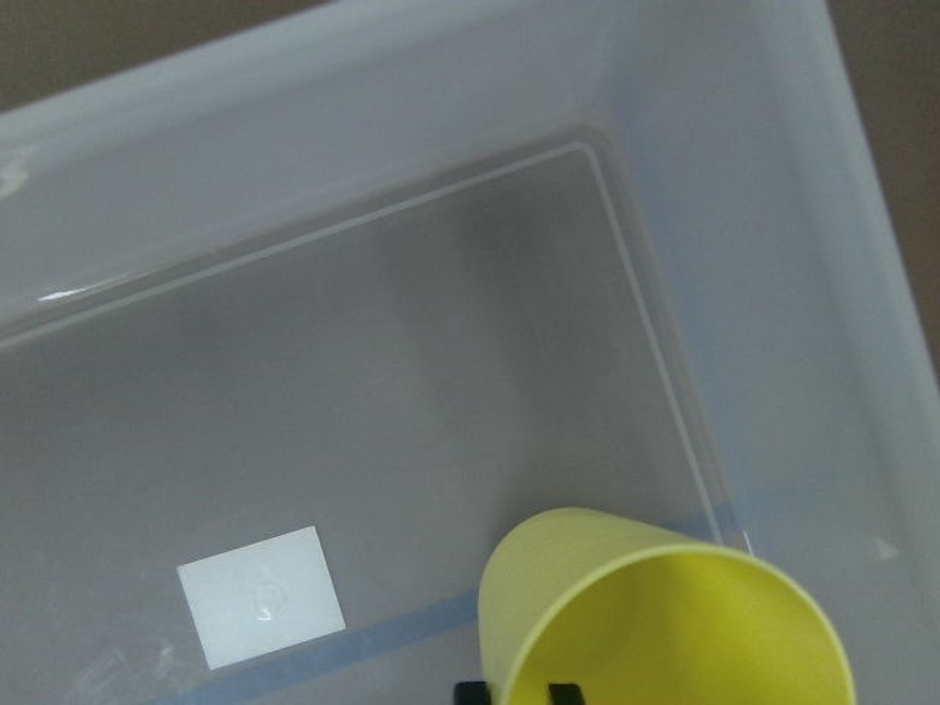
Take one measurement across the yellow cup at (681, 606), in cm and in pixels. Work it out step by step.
Real span ≈ 8.9 cm
Edges: (479, 606), (817, 606)
Span in pixels = 817 - 479 = 338 px
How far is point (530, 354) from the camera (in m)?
0.22
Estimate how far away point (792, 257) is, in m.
0.15
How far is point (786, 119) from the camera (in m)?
0.13
